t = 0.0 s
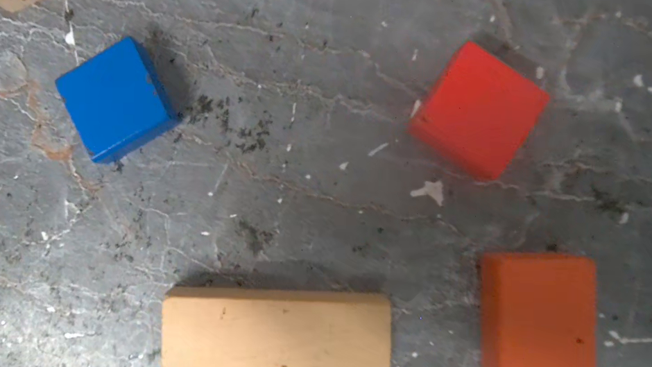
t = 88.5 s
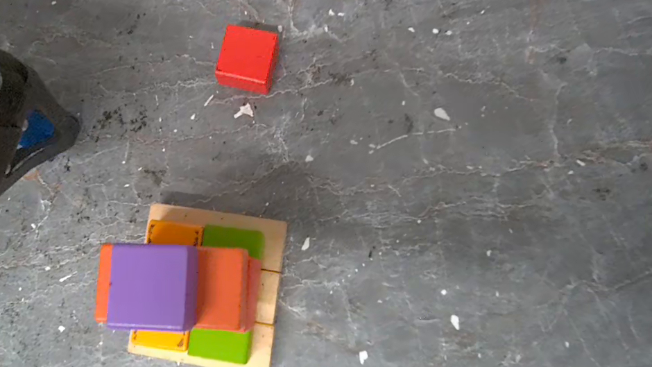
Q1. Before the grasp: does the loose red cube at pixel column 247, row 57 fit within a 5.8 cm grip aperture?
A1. yes

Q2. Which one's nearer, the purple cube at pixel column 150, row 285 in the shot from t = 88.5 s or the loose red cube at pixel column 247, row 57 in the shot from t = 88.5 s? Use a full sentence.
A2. Between the purple cube at pixel column 150, row 285 in the shot from t = 88.5 s and the loose red cube at pixel column 247, row 57 in the shot from t = 88.5 s, the one closer to the camera is the purple cube.

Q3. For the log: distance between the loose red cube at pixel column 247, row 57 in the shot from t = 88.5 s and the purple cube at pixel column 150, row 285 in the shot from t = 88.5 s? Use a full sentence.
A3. As the crow flies, the loose red cube at pixel column 247, row 57 in the shot from t = 88.5 s to the purple cube at pixel column 150, row 285 in the shot from t = 88.5 s is 14.1 cm.

